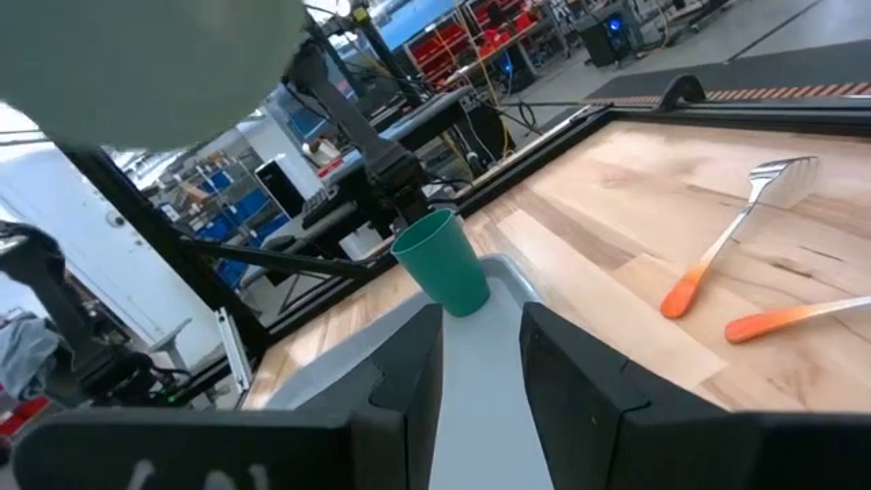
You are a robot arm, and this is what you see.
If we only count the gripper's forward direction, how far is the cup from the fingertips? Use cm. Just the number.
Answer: 32.6
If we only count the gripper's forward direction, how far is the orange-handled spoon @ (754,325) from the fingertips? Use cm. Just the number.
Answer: 14.3
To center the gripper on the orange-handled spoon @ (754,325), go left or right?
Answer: right
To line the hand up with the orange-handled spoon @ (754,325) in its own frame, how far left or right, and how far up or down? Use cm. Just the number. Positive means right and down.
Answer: [18.6, 8.6]
